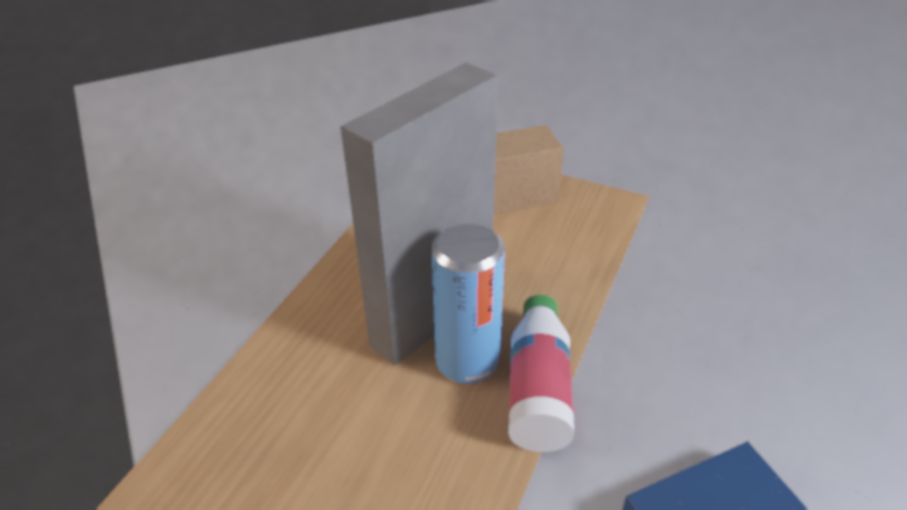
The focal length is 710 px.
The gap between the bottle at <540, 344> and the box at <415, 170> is 48 millimetres.
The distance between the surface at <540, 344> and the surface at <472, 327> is 59 millimetres.
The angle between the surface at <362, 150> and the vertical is 0°.
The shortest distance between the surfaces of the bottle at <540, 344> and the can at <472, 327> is 10 millimetres.
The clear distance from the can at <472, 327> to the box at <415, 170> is 15 millimetres.
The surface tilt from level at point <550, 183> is 90°.
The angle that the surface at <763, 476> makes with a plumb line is 90°.
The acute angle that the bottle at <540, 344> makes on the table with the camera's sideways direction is 85°.
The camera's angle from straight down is 48°.
